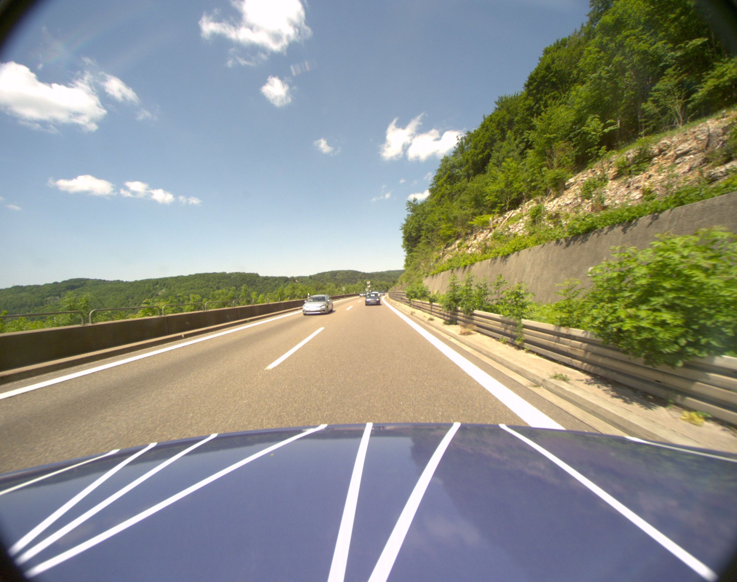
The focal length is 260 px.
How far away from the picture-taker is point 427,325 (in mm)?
11696

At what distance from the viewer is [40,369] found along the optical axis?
232 inches

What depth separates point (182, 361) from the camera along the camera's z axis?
6965 mm

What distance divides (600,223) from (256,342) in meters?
11.4

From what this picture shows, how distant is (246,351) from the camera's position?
7731mm

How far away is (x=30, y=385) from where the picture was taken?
206 inches

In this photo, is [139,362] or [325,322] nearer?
[139,362]

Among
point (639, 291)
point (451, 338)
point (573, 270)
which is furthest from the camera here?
point (451, 338)

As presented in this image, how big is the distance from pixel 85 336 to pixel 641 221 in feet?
44.4

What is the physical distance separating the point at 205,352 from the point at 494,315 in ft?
30.1

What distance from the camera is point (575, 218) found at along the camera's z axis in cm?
1103

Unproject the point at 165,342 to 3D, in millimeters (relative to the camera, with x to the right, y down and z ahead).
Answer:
(-6962, 1633, 8810)

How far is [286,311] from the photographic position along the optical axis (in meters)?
21.4

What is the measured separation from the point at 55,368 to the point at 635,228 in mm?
13052

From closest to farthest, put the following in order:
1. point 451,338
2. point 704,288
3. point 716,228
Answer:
point 704,288 < point 716,228 < point 451,338

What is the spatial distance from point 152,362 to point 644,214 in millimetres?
12098

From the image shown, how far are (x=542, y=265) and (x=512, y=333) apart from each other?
11.5 feet

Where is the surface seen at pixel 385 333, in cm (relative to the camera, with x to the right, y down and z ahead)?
(62, 154, 999)

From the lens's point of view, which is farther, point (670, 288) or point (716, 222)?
point (716, 222)

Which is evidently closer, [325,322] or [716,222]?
[716,222]

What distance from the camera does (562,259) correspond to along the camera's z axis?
7.30 metres

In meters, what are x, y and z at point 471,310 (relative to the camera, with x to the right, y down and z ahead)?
(3.22, 0.51, 8.25)

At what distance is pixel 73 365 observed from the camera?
6.04m
